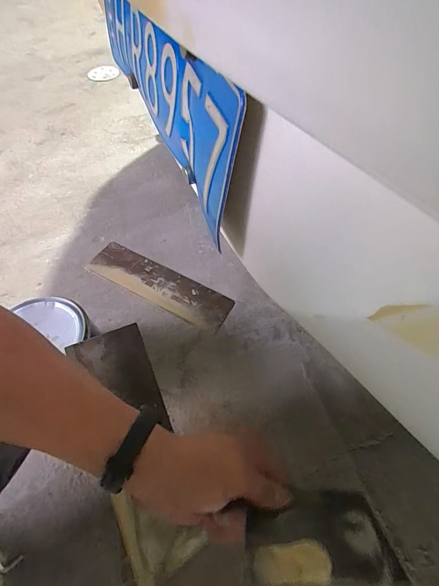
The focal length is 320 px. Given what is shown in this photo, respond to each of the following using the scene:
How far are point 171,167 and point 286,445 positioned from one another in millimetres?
754

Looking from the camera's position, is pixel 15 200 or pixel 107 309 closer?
pixel 107 309

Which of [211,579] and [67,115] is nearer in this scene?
[211,579]

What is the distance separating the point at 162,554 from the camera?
18.05 inches

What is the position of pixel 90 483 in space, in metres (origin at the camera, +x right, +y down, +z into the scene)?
(-0.195, 0.291, 0.539)

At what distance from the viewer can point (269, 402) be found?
1.893 feet

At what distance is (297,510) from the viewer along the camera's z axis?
0.291 meters

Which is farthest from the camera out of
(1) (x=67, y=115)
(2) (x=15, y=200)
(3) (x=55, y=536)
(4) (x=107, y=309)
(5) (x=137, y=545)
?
(1) (x=67, y=115)

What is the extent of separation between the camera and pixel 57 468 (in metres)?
0.550

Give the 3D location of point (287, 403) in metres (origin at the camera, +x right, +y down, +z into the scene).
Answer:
(0.123, 0.192, 0.574)

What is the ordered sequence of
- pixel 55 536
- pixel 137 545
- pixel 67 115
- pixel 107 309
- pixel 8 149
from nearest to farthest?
1. pixel 137 545
2. pixel 55 536
3. pixel 107 309
4. pixel 8 149
5. pixel 67 115

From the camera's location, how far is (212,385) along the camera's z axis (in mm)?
596

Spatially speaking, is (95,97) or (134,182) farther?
(95,97)

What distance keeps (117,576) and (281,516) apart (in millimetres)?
330

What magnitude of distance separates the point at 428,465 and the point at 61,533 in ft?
1.795

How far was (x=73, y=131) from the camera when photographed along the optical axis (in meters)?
1.008

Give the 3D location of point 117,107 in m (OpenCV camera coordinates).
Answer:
(-0.356, -0.658, 1.096)

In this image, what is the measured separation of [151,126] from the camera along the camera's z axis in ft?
3.323

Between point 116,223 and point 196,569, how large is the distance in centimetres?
67.8

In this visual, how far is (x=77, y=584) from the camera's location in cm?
47.8

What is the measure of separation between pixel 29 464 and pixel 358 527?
493 mm

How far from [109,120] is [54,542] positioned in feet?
3.488

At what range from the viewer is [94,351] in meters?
0.475
